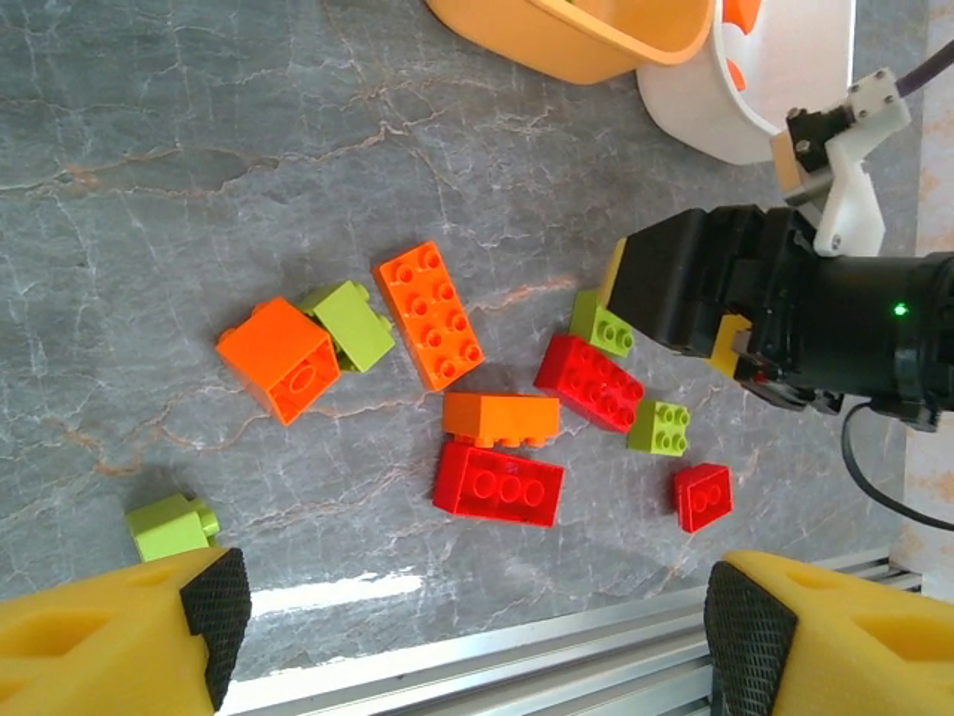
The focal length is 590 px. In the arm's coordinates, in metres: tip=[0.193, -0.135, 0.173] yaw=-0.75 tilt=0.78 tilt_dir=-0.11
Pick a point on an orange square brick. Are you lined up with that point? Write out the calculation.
Orange square brick: pixel (279, 351)
Spot straight below the gripper: (216, 448)
Error right in the image ≈ 0.016 m
Error up in the image ≈ 0.037 m
Image right, in the arm's axes = (cos(yaw), sin(yaw)) = (cos(-0.75), sin(-0.75)) = (0.732, -0.682)
Image up, in the arm's axes = (-sin(yaw), cos(yaw)) = (0.682, 0.732)
Move = error right × image right + error up × image up = 0.016 × (0.732, -0.682) + 0.037 × (0.682, 0.732) = (0.037, 0.016) m
Goal = tip + move = (0.193, -0.135) + (0.037, 0.016) = (0.230, -0.119) m
Length of the move = √(0.037² + 0.016²) = 0.040 m
Lined up (within 0.02 m)? 0.040 ≥ 0.02, so no
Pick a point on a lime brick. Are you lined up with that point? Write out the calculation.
Lime brick: pixel (173, 525)
Spot straight below the gripper: (216, 448)
Error right in the image ≈ -0.021 m
Error up in the image ≈ -0.020 m
Image right, in the arm's axes = (cos(yaw), sin(yaw)) = (cos(-0.75), sin(-0.75)) = (0.732, -0.682)
Image up, in the arm's axes = (-sin(yaw), cos(yaw)) = (0.682, 0.732)
Move = error right × image right + error up × image up = -0.021 × (0.732, -0.682) + (-0.020) × (0.682, 0.732) = (-0.029, 0.000) m
Goal = tip + move = (0.193, -0.135) + (-0.029, 0.000) = (0.164, -0.135) m
Length of the move = √((-0.029)² + 0.000²) = 0.029 m
Lined up (within 0.02 m)? 0.029 ≥ 0.02, so no
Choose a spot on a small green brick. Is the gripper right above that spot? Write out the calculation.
Small green brick: pixel (658, 433)
Spot straight below the gripper: (216, 448)
Error right in the image ≈ 0.246 m
Error up in the image ≈ -0.017 m (measured parallel to the ground, though from here the point appears above the landing spot)
Image right, in the arm's axes = (cos(yaw), sin(yaw)) = (cos(-0.75), sin(-0.75)) = (0.732, -0.682)
Image up, in the arm's axes = (-sin(yaw), cos(yaw)) = (0.682, 0.732)
Move = error right × image right + error up × image up = 0.246 × (0.732, -0.682) + (-0.017) × (0.682, 0.732) = (0.168, -0.180) m
Goal = tip + move = (0.193, -0.135) + (0.168, -0.180) = (0.361, -0.315) m
Length of the move = √(0.168² + (-0.180)²) = 0.246 m
Lined up (within 0.02 m)? 0.246 ≥ 0.02, so no
